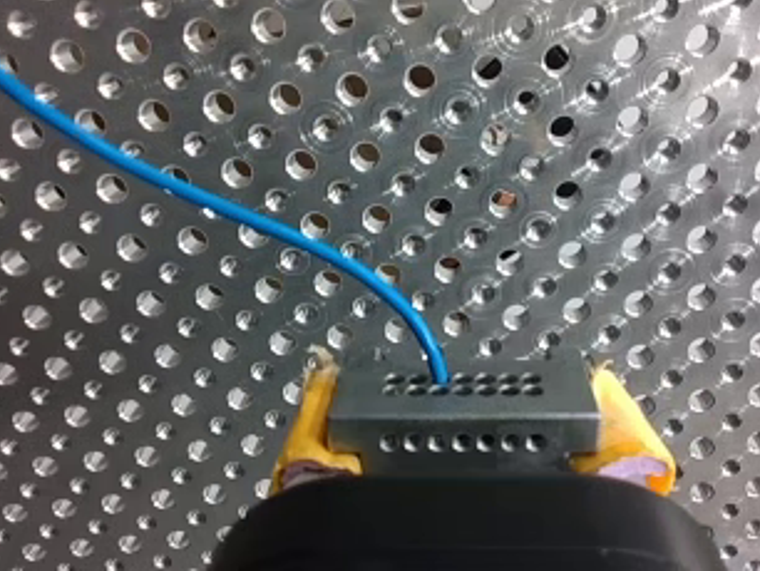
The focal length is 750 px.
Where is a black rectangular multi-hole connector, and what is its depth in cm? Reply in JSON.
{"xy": [502, 420], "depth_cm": 11.6}
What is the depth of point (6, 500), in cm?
28.9
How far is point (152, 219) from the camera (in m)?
0.24
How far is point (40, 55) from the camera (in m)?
0.22
